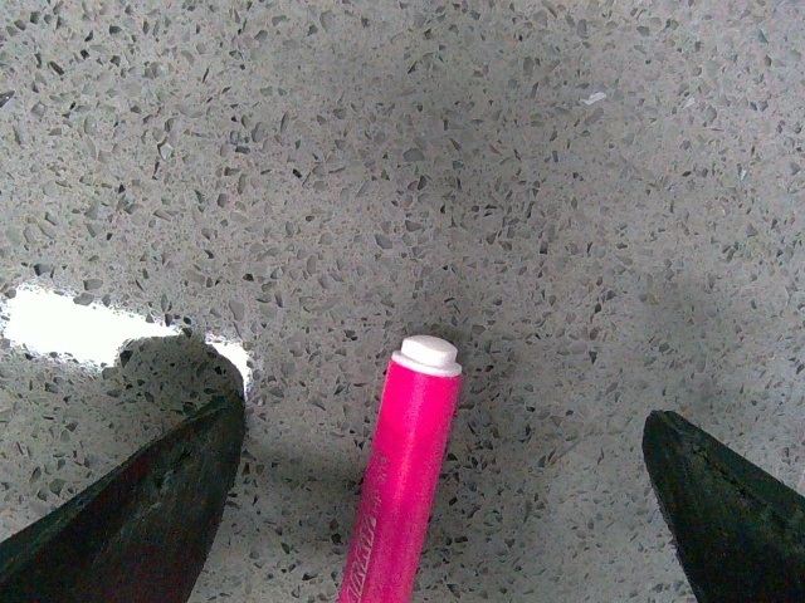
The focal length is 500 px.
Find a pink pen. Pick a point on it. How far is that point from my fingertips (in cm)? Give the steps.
Where the fingertips would meet: at (441, 420), depth ≈ 10.0 cm
Pink pen: at (423, 380), depth ≈ 9.7 cm
Forward = object depth − fingertip depth = 9.7 − 10.0 = -0.3 cm
Right of the fingertips ≈ -0.4 cm
Down from the fingertips ≈ -0.9 cm
Distance = √(forward² + right² + down²) = √((-0.3)² + (-0.4)² + (-0.9)²) = 1.0 cm
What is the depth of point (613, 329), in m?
0.12
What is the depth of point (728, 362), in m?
0.13
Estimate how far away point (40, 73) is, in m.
0.09
